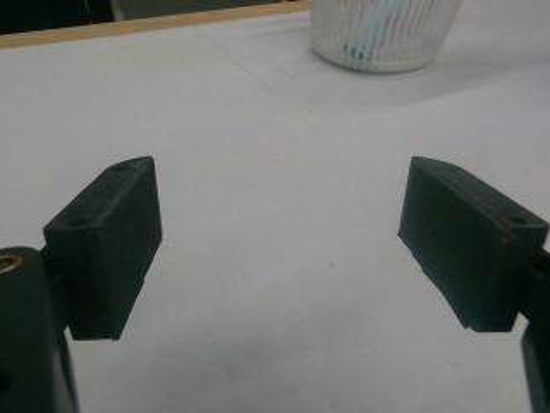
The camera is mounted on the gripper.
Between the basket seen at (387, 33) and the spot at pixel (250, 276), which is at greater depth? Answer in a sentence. Between the basket seen at (387, 33) and the spot at pixel (250, 276), the one lying at greater depth is the basket seen at (387, 33).
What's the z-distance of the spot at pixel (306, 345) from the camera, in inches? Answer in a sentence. The distance from the camera to the spot at pixel (306, 345) is 5.8 inches.
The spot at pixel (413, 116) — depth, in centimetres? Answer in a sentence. From where the picture was taken, the spot at pixel (413, 116) is about 28.7 centimetres away.
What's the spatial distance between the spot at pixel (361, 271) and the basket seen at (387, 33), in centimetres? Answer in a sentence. As the crow flies, the spot at pixel (361, 271) to the basket seen at (387, 33) is 21.8 centimetres.
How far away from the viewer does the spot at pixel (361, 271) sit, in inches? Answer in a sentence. Along the camera's viewing axis, the spot at pixel (361, 271) is 6.9 inches out.
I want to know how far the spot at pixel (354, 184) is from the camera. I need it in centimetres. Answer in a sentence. The camera is separated from the spot at pixel (354, 184) by 22.1 centimetres.
